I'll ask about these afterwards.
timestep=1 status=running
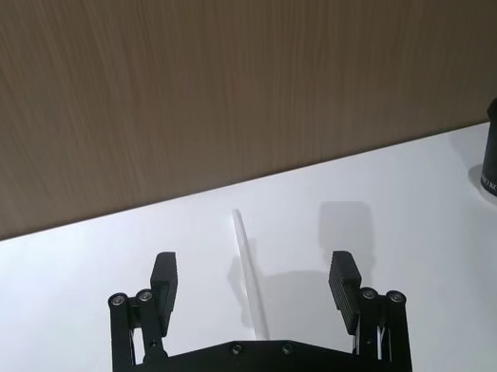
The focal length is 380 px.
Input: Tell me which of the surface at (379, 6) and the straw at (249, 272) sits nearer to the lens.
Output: The straw at (249, 272)
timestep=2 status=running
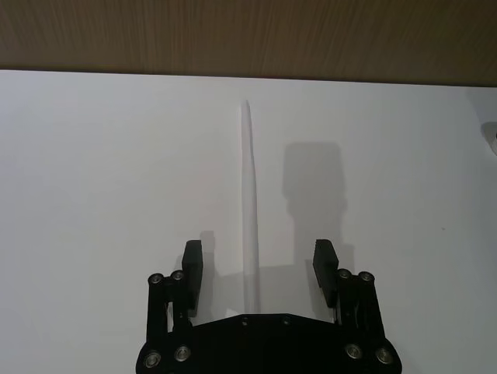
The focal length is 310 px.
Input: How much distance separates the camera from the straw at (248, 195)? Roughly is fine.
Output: 0.22 m
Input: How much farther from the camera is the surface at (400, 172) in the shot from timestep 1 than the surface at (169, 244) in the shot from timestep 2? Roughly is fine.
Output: 0.27 m
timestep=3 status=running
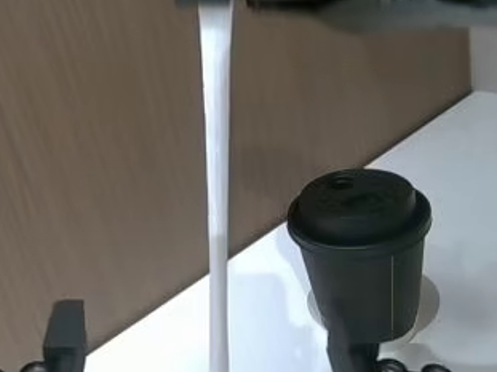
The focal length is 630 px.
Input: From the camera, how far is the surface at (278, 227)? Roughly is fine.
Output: 0.60 m
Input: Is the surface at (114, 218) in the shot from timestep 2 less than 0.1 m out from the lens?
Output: No
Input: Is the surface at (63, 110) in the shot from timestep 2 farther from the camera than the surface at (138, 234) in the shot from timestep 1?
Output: No
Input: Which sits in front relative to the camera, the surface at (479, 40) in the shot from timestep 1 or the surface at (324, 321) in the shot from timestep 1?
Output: The surface at (324, 321) in the shot from timestep 1
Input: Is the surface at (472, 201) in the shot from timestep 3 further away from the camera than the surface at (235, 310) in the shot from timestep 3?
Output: Yes
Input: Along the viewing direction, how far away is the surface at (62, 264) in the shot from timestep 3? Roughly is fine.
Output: 0.45 m
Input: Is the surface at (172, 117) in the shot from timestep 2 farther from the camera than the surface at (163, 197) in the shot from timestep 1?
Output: No
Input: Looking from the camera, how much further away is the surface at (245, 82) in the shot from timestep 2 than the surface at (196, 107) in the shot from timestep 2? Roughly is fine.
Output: 0.05 m
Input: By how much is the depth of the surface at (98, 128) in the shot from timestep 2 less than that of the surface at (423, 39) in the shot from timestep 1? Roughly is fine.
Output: 0.20 m
